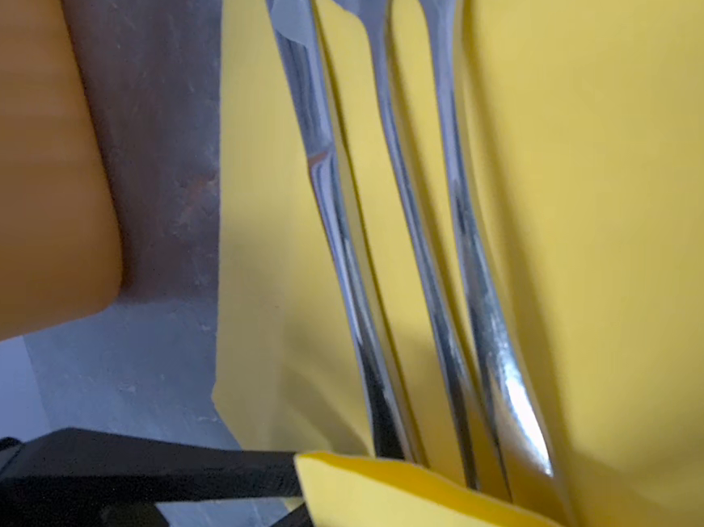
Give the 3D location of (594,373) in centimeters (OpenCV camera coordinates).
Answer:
(4.0, 1.7, 8.4)

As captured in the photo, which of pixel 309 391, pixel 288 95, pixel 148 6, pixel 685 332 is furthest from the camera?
pixel 148 6

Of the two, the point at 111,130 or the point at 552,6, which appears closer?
the point at 552,6

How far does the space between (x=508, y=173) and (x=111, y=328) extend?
286 millimetres

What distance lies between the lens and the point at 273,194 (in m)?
0.165

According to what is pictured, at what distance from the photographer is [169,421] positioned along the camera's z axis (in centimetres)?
29.2

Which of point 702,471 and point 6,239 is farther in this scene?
point 6,239

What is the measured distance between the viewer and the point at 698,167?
6.5 cm

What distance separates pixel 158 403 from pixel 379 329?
199mm

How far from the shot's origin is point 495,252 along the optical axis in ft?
0.325

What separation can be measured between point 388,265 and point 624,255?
60 millimetres

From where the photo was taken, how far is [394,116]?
114 millimetres

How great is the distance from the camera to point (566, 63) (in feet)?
0.265

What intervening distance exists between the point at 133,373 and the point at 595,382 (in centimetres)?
27.9

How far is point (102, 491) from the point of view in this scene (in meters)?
0.151

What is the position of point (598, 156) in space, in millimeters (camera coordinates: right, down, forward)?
(37, -16, 78)

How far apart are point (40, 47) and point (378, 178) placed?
0.193 meters

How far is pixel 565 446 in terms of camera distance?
92 mm

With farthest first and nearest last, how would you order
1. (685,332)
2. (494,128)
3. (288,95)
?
(288,95)
(494,128)
(685,332)

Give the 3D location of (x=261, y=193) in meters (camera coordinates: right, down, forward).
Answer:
(-0.022, -0.018, 0.170)

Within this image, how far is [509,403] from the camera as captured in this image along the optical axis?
0.098 meters

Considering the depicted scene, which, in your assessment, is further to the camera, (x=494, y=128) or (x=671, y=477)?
(x=494, y=128)

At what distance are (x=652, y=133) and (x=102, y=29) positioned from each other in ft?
0.745
